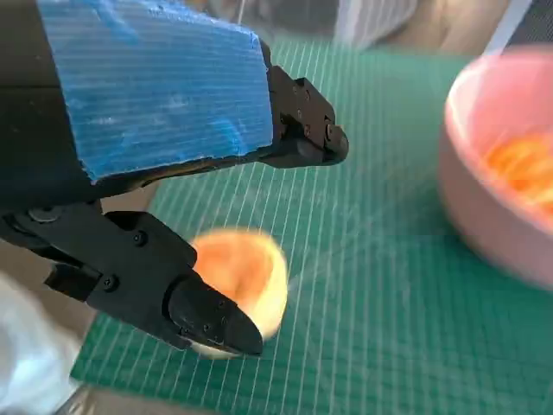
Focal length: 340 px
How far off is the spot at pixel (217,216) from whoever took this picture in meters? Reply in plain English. The spot at pixel (217,216) sits about 0.270 m away.
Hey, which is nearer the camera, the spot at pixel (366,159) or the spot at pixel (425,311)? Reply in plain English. The spot at pixel (425,311) is closer.
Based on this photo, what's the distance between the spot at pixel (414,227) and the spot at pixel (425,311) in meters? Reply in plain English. It's about 0.067 m.
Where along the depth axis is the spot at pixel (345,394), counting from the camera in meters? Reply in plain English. 0.200 m.
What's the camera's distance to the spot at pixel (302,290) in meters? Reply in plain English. 0.237 m.
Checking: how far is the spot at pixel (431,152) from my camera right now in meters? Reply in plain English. 0.314 m.
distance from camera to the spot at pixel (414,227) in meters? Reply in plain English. 0.267 m or so.
